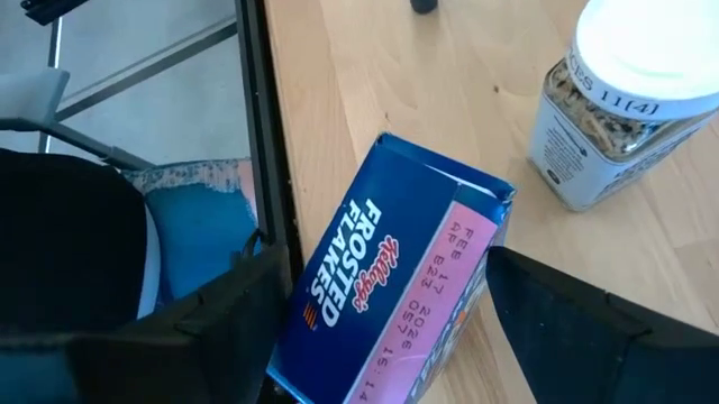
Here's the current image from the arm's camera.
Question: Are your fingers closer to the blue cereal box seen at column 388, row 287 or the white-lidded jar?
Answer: The blue cereal box is nearer.

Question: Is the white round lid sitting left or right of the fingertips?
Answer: Looks like right.

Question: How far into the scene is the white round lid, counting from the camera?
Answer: Around 3.8 inches.

